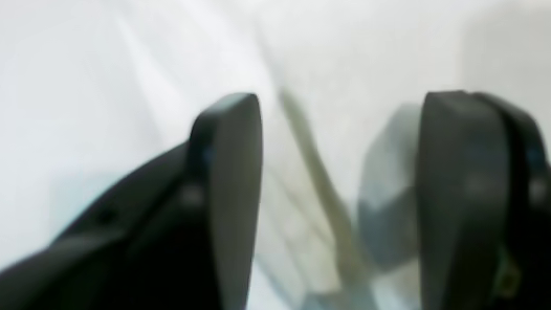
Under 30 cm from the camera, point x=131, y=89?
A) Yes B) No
A

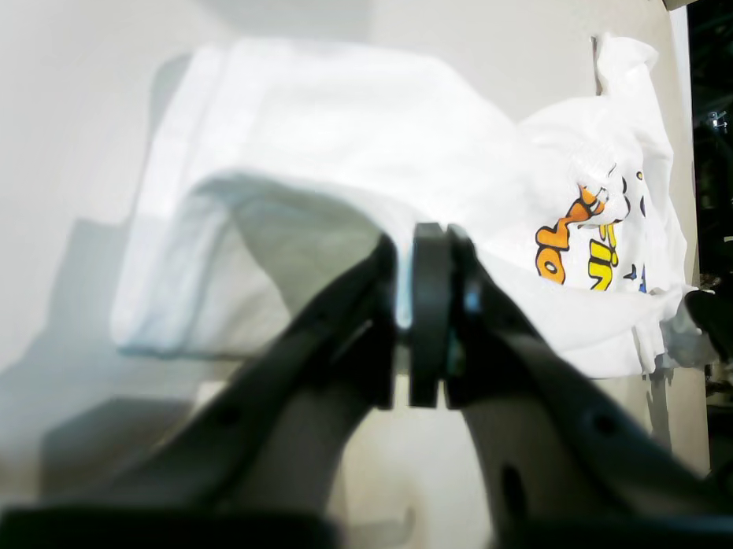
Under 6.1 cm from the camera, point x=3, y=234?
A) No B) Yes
A

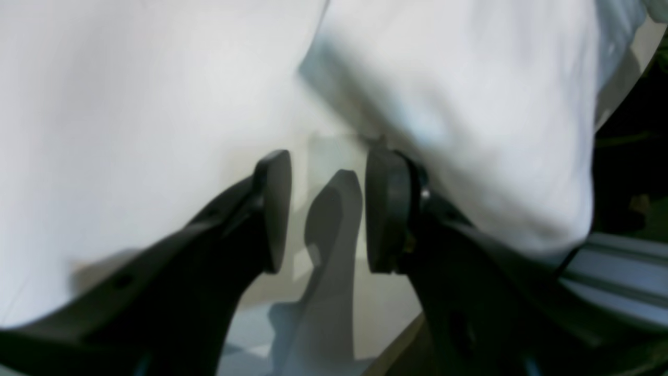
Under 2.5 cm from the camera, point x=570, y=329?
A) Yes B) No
B

